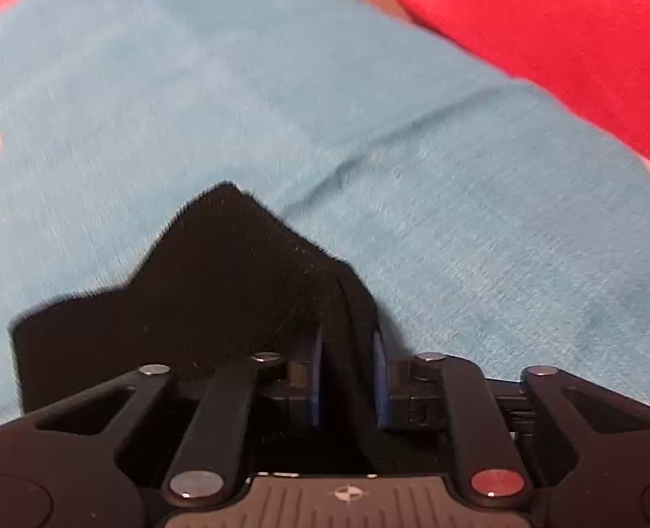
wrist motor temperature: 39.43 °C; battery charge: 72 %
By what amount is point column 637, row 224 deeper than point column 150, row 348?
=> 3.3 cm
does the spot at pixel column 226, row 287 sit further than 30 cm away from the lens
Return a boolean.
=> False
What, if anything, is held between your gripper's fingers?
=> a piece of black fabric
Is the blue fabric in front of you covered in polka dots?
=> No, the blue fabric has no polka dots.
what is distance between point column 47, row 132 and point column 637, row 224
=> 33.1 cm
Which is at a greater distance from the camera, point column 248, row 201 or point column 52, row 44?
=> Point column 52, row 44
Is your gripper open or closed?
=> mostly closed, pinching something
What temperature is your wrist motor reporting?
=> My wrist motor is reporting 39.43 °C.
